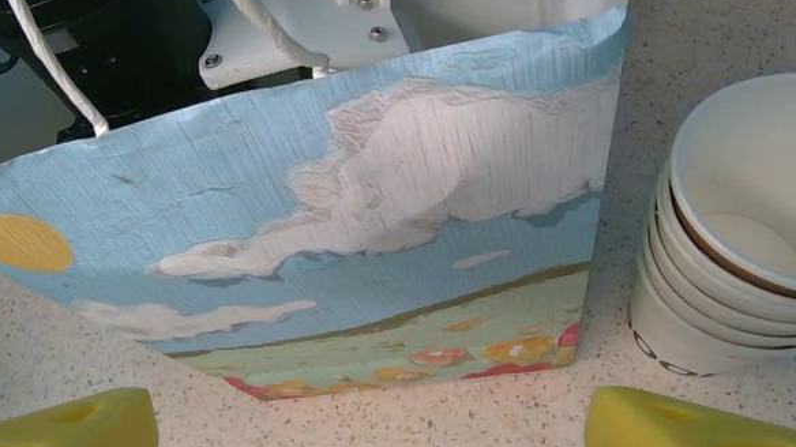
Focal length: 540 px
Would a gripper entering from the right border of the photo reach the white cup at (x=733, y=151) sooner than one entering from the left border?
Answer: yes
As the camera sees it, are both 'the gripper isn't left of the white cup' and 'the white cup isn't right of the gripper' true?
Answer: no
